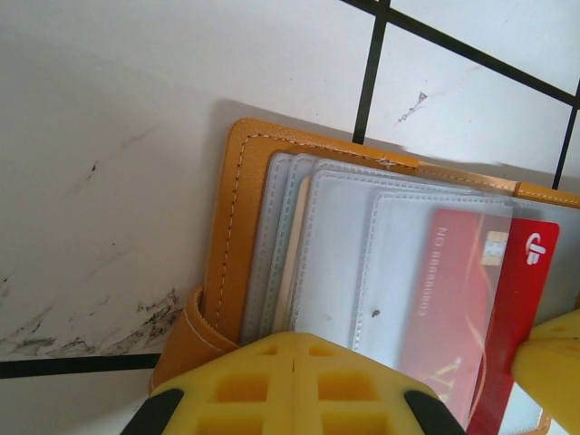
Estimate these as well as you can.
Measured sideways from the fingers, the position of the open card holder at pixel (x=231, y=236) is fifteen millimetres to the left.
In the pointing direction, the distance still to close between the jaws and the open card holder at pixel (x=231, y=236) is six millimetres.
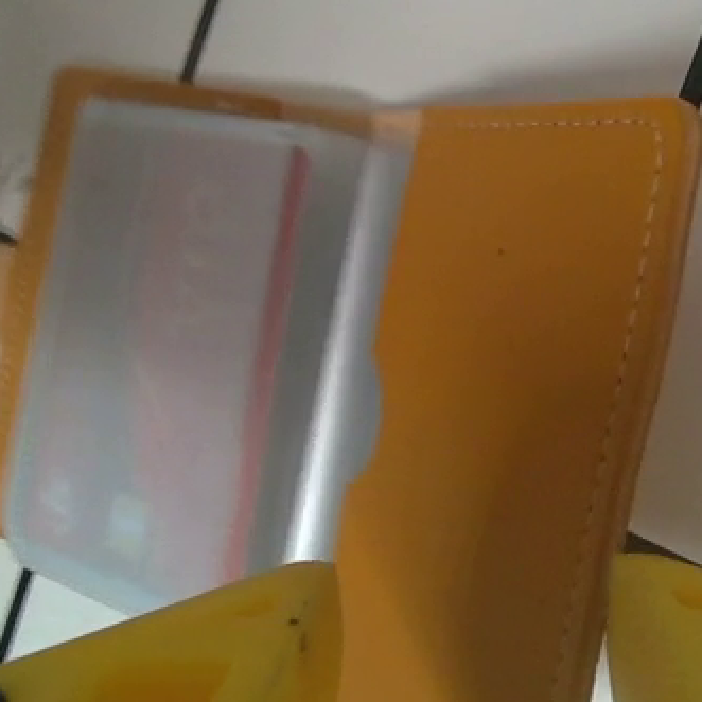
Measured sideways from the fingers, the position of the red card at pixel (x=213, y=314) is forty-six millimetres to the left.
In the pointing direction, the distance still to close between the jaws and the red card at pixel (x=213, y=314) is sixty-six millimetres.
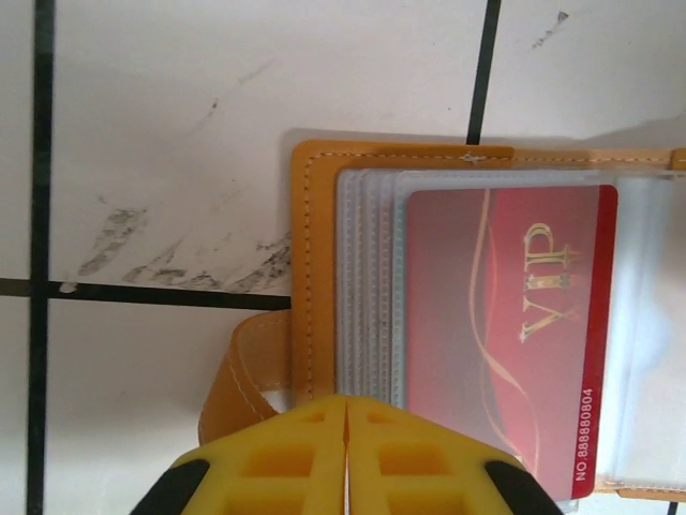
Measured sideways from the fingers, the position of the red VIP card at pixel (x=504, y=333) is thirty-nine millimetres to the right.
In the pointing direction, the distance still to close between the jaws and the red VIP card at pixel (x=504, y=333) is seventeen millimetres.
